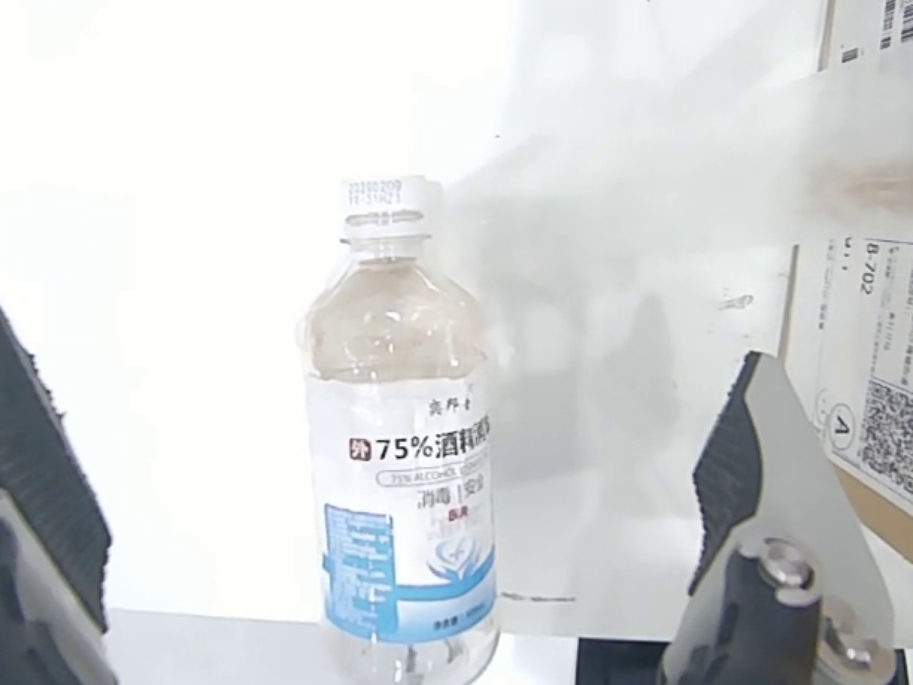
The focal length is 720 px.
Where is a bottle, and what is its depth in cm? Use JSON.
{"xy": [393, 342], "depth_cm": 21.5}
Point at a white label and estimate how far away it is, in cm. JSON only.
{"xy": [400, 457], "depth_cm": 21.5}
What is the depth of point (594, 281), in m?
0.277
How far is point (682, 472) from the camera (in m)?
0.290
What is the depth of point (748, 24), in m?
0.254
